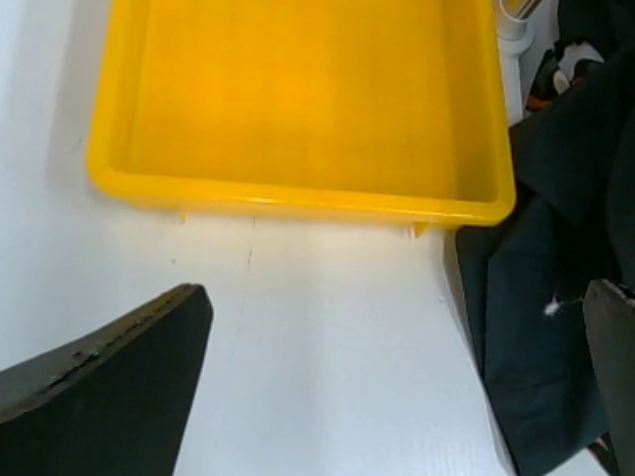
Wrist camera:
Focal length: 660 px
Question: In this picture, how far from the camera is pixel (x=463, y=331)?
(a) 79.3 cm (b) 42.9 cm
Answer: b

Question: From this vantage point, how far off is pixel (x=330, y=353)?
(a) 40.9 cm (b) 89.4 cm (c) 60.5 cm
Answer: a

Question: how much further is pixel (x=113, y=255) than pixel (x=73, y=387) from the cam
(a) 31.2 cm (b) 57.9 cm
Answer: a

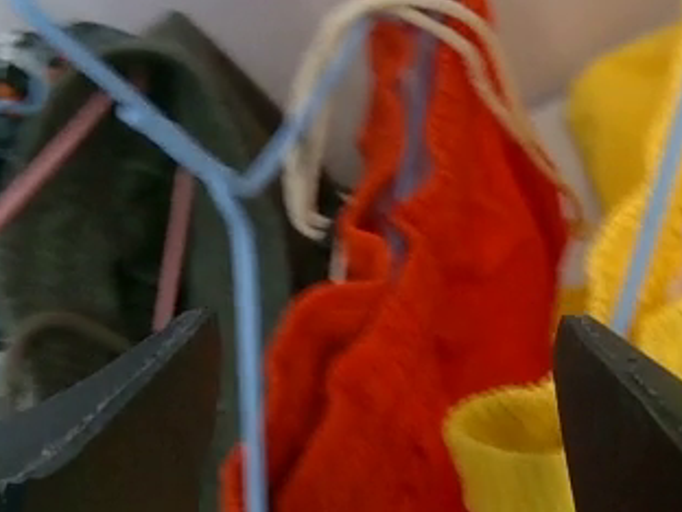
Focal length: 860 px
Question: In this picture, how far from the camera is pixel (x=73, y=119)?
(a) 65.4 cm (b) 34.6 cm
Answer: b

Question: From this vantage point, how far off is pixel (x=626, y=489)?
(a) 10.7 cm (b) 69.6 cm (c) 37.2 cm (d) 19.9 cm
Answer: a

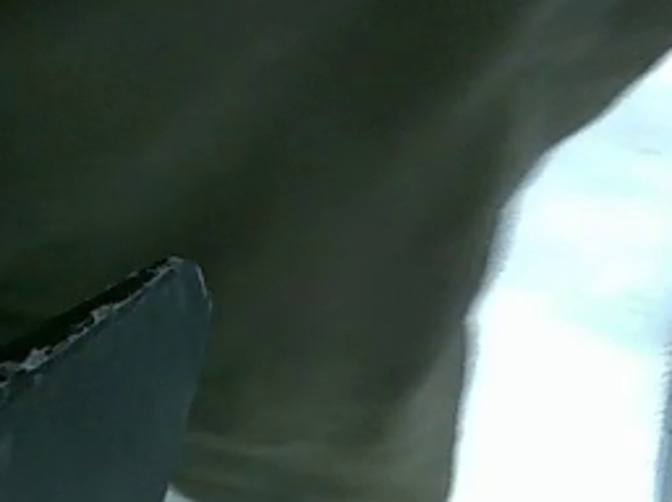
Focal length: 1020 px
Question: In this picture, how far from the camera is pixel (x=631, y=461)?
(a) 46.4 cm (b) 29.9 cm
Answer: a

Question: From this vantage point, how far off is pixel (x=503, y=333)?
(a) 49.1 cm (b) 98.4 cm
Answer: a

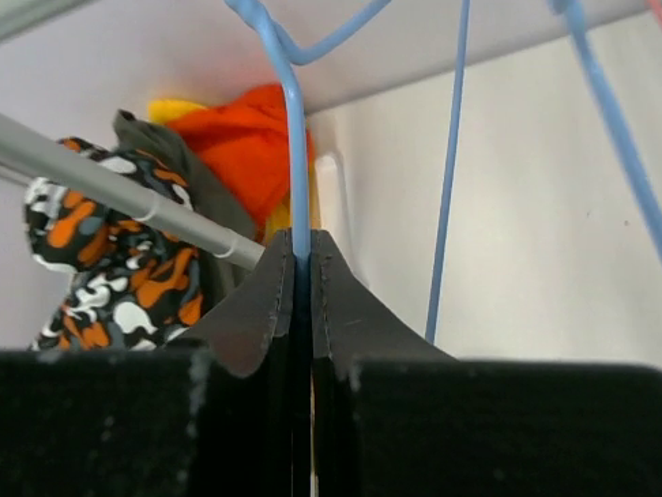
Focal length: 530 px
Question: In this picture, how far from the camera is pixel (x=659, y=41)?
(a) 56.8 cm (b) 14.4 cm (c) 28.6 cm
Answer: a

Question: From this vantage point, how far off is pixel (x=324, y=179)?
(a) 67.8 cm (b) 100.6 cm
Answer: a

